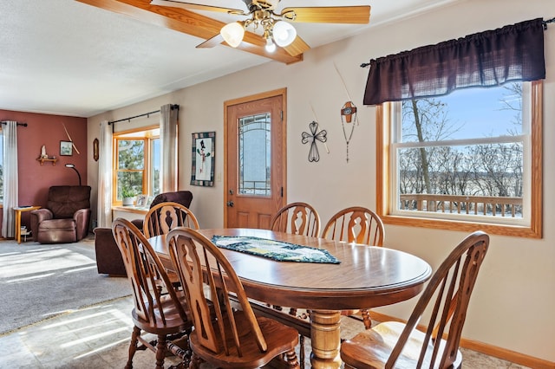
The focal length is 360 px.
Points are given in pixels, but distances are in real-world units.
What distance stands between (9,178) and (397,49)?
700 cm

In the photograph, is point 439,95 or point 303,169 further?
point 303,169

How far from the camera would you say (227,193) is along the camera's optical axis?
448cm

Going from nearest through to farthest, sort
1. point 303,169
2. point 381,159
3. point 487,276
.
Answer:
point 487,276 < point 381,159 < point 303,169

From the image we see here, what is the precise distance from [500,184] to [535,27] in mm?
1013

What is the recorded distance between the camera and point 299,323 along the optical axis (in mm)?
1985

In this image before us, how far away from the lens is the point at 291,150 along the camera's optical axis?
375 centimetres

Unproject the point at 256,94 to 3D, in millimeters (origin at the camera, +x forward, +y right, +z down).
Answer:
(4105, -240, -1012)

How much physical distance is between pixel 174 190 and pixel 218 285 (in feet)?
13.0

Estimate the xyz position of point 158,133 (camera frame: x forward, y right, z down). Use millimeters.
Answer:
(6328, -2072, -882)

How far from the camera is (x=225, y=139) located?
14.8 feet

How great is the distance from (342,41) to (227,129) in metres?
1.79

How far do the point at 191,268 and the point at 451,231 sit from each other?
1.96 meters

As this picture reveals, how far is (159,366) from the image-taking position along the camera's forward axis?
72.5 inches

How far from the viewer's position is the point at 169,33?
10.7ft

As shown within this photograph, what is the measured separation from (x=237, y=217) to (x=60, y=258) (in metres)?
2.80

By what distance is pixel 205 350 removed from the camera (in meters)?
1.50

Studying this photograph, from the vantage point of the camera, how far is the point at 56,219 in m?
6.53

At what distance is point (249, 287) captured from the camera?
1.47 m

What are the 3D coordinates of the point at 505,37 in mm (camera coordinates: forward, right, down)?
(2334, 1459, -942)

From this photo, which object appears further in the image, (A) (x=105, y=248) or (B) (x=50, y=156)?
(B) (x=50, y=156)

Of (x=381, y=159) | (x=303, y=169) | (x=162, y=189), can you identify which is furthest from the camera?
(x=162, y=189)
